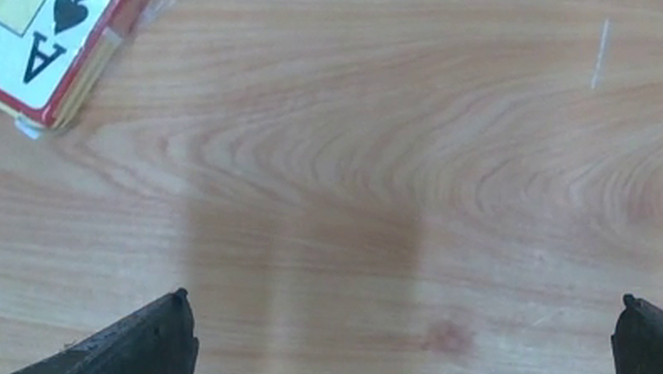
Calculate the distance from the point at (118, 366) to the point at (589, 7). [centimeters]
18.6
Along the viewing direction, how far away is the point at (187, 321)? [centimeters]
14.6
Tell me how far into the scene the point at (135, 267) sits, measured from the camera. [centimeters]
22.6
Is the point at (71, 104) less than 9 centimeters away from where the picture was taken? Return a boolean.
false
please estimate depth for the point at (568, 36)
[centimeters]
23.0
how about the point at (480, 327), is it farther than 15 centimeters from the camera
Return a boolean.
true
